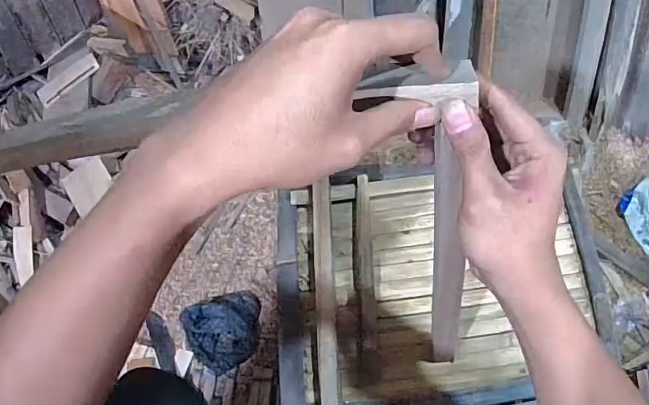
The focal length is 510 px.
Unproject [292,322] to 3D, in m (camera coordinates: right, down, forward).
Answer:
(-0.039, 0.145, 0.598)

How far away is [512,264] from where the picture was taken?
28.4 cm

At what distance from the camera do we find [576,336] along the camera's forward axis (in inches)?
11.24

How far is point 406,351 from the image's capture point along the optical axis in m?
0.552

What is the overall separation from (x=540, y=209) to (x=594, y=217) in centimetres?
79.7

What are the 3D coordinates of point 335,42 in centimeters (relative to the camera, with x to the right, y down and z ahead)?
(0.4, -7.2, 21.8)

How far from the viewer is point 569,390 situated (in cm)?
28.5

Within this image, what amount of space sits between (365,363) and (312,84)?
0.410 m

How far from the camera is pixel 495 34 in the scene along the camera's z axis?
1.091 metres

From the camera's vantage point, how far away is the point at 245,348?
0.948 metres

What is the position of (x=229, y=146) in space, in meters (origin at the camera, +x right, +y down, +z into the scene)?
(-0.042, -0.025, 0.221)

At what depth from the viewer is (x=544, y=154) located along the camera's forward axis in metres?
0.280

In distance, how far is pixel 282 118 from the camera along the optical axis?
0.729 feet

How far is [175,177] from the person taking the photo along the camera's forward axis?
0.222 metres
